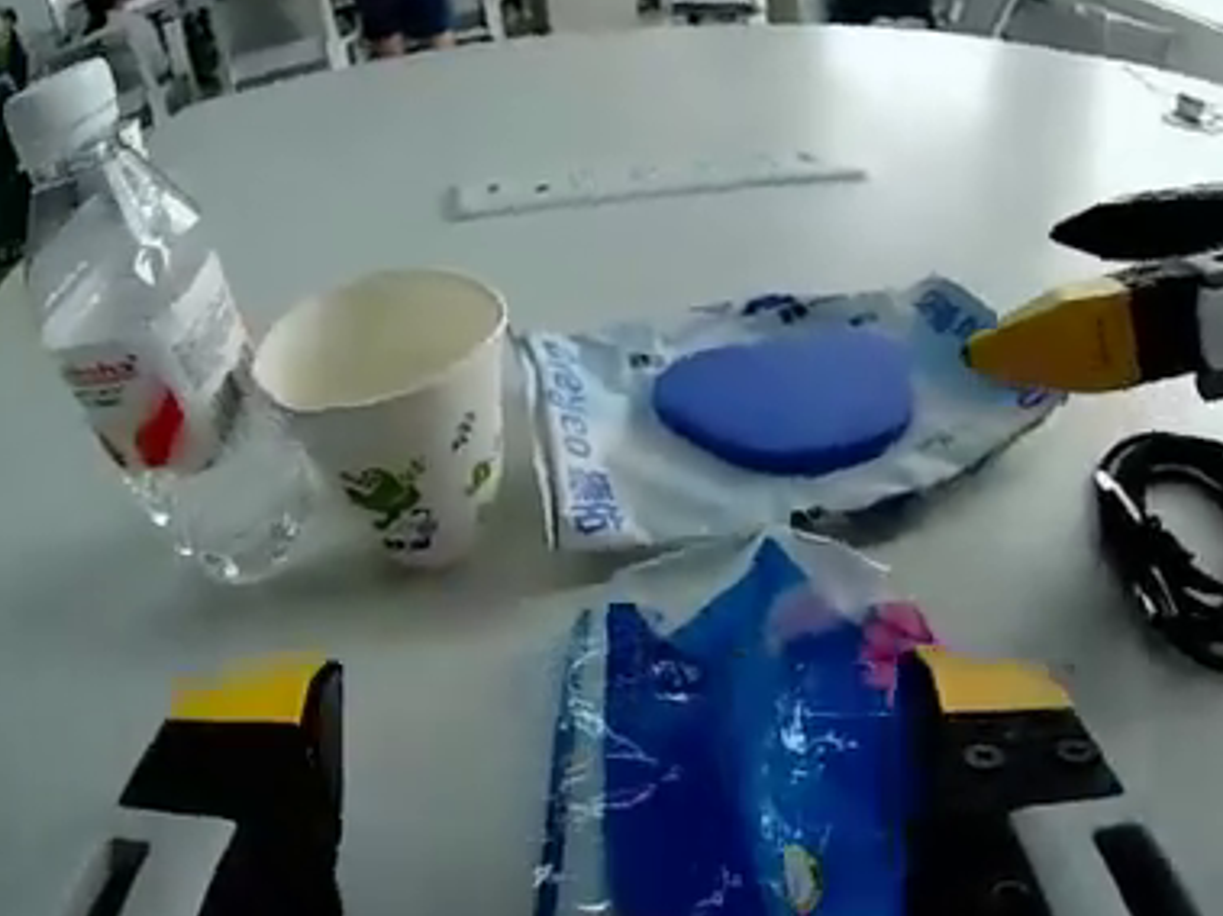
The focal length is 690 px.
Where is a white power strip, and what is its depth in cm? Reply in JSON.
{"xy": [708, 175], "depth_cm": 46.1}
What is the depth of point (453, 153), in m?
0.529
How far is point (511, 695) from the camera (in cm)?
18.3
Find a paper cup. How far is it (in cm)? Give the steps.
Pixel: (385, 369)
Opposite edges: (374, 536), (381, 271)
Size in pixels = sqrt((381 - 374)^2 + (536 - 271)^2) = 265 px
Actual size: about 8.4 cm
Distance from the camera = focal length * actual size / size in pixels = 690 * 8.4 / 265 = 21.9 cm
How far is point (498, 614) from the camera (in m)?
0.206
